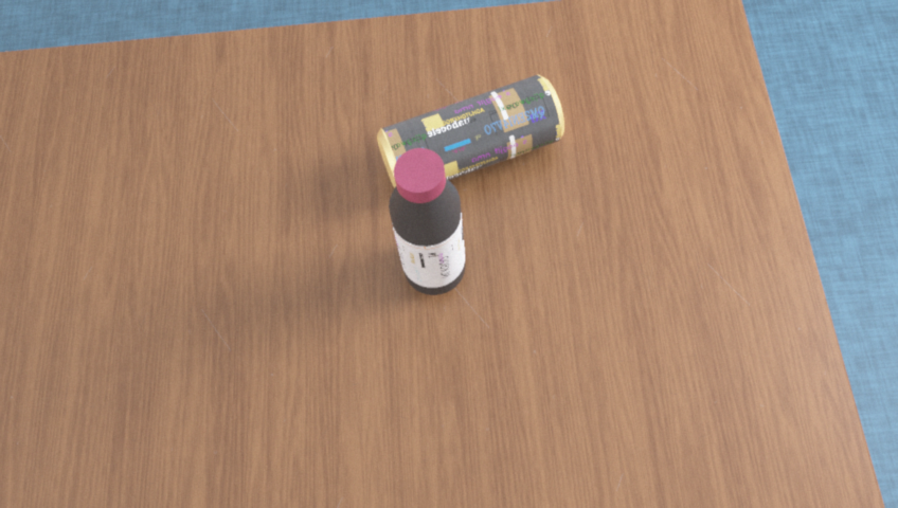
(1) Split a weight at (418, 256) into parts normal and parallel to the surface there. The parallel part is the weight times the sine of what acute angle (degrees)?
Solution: 90 degrees
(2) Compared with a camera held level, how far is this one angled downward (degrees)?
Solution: 65 degrees
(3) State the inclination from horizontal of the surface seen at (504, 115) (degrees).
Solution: 20 degrees
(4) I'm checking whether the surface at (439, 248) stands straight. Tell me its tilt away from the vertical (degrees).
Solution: 0 degrees
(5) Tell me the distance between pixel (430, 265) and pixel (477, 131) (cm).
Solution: 11cm
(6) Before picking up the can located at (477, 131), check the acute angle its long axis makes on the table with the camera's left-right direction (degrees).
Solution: 21 degrees
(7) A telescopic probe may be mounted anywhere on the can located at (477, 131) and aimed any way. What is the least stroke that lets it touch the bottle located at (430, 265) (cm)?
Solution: 3cm
